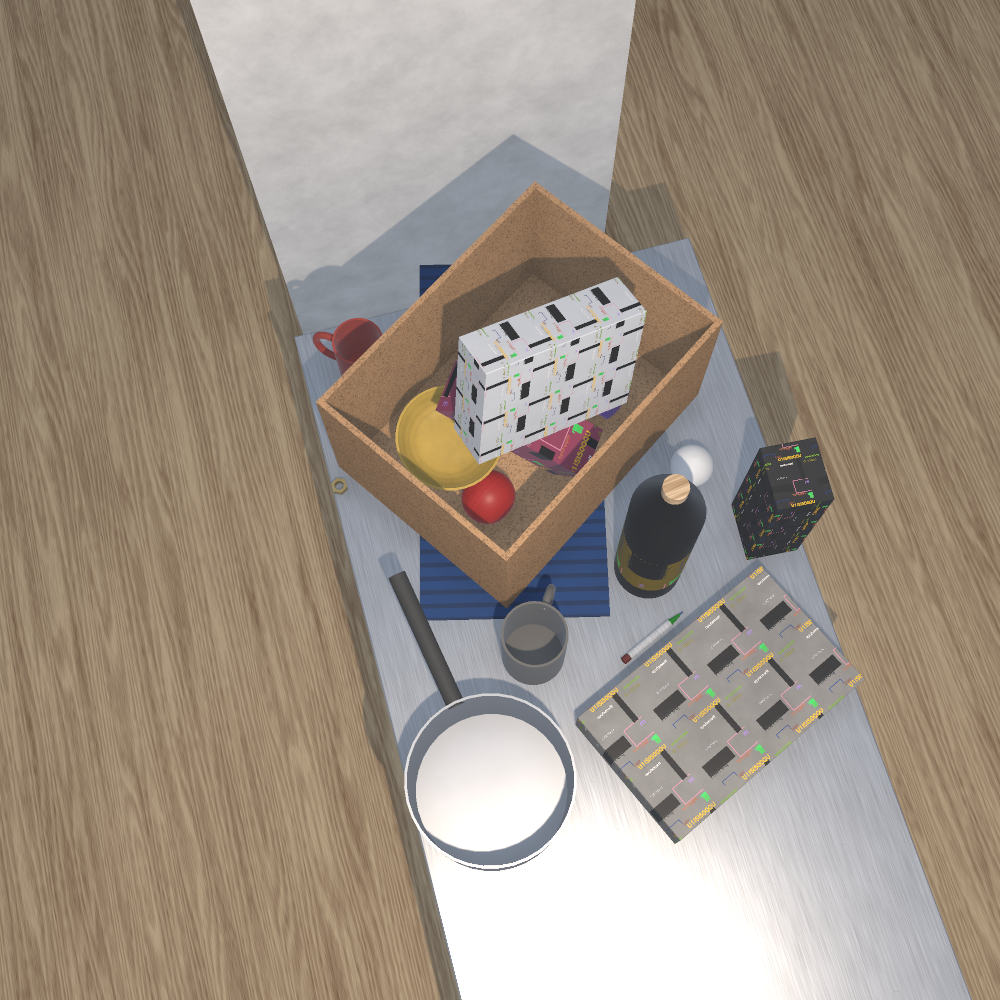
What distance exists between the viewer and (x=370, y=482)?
1.669 metres

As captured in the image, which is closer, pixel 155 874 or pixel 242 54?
pixel 242 54

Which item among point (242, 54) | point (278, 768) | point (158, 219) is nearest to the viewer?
point (242, 54)

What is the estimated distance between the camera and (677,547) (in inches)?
57.67

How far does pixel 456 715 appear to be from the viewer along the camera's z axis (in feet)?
5.193

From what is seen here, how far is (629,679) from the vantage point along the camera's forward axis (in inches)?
62.46

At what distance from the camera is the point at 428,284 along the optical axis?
182.7cm

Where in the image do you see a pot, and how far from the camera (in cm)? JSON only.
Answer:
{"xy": [484, 767], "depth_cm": 160.5}

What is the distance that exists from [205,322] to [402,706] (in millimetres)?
1162

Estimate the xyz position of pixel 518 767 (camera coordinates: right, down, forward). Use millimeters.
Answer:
(23, 333, 1605)

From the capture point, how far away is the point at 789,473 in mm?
1511

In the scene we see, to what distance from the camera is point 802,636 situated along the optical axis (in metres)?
1.602

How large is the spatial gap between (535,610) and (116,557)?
42.15 inches

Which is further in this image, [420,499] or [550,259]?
[550,259]

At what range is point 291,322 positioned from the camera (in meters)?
2.514

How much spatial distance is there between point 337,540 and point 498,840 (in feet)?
2.995

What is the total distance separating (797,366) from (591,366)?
109.5cm

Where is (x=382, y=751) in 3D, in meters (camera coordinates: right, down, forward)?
(-0.205, 0.438, 2.244)

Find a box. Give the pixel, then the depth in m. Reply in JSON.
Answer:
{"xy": [781, 498], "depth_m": 1.501}
